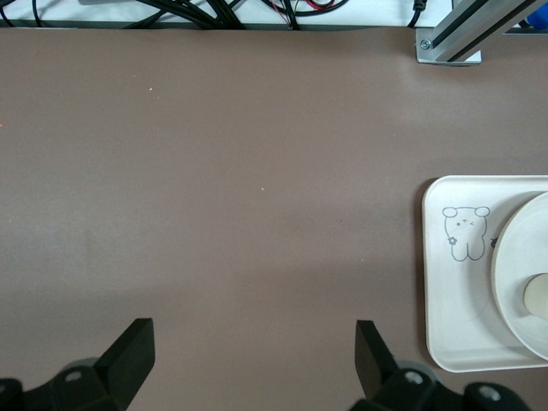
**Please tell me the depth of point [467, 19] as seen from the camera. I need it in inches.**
About 13.3 inches

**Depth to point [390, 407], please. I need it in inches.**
About 3.6 inches

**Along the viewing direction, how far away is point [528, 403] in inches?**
About 15.4 inches

